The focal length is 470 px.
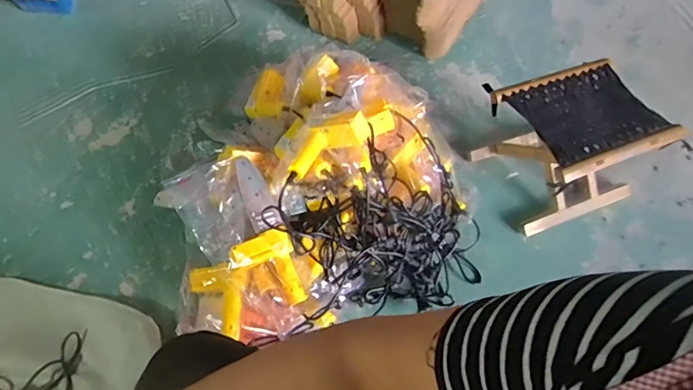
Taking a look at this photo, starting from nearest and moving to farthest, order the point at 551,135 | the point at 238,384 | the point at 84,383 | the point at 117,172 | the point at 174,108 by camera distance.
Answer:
the point at 238,384 → the point at 84,383 → the point at 551,135 → the point at 117,172 → the point at 174,108

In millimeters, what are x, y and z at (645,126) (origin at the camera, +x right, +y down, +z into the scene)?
(603, -138, 957)

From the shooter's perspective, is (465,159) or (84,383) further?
(465,159)

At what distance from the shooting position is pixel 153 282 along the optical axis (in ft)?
3.24

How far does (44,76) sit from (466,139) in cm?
116.7

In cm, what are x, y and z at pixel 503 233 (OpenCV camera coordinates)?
(35.7, 8.6, 108.2)

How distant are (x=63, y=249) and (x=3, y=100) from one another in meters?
0.53

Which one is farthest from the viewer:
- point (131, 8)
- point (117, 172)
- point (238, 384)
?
point (131, 8)

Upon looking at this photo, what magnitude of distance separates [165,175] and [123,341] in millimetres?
391

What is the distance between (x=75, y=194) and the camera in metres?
1.11

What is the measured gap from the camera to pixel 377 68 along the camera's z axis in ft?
3.50

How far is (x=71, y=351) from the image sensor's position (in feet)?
2.90

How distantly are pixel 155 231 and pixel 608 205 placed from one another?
41.22 inches

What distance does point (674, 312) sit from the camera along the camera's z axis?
0.21m

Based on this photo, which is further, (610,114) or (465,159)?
(465,159)

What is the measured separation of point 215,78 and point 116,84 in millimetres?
263

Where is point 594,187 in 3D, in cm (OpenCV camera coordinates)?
(57.3, -1.8, 109.7)

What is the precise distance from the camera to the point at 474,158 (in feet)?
3.87

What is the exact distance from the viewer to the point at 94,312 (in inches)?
36.17

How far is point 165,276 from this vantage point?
1.00 m

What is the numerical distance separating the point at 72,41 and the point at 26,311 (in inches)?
33.13

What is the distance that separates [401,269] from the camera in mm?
984
